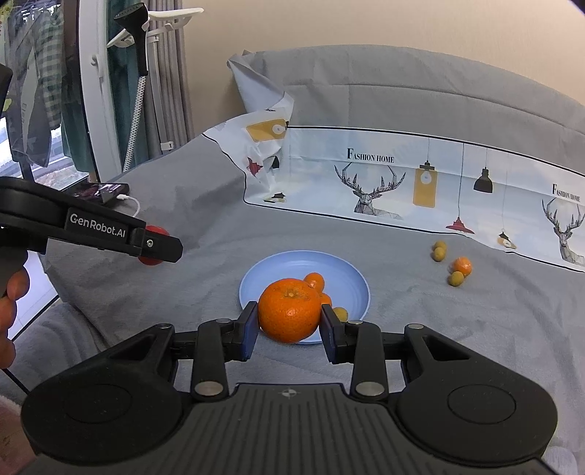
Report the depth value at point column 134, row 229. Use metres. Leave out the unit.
0.118
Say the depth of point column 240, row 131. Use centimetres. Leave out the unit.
66.5
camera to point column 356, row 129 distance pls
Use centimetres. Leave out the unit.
65.7
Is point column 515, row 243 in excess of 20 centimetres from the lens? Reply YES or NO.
YES.
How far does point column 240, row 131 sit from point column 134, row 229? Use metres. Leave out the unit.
0.623
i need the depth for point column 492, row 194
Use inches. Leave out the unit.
22.1
